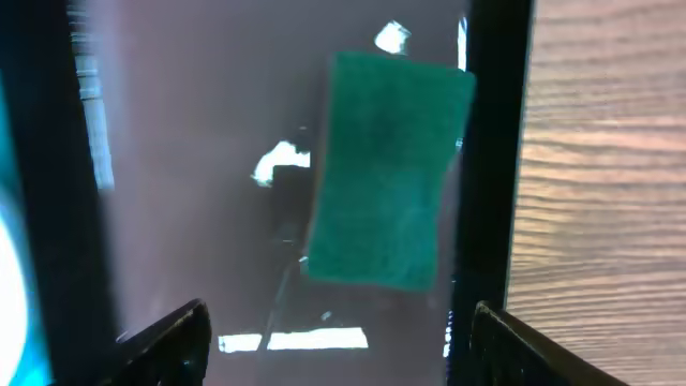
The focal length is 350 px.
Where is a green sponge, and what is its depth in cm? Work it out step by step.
Position in the image: (401, 100)
Opposite edges: (374, 284), (405, 61)
Apparent size = √((405 − 374)² + (284 − 61)²) = 225 px
Actual size ≈ 8.9 cm
Distance from the camera = focal length × actual size ÷ apparent size = 350 × 8.9 ÷ 225 = 13.8 cm
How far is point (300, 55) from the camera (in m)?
0.151
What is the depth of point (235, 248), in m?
0.168
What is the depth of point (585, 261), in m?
0.176
